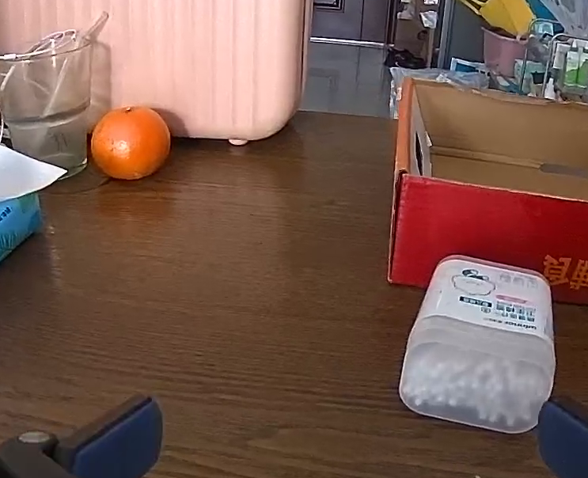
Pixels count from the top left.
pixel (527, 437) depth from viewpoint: 238 mm.
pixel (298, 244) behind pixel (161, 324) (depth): 74 mm.
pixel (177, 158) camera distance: 493 mm.
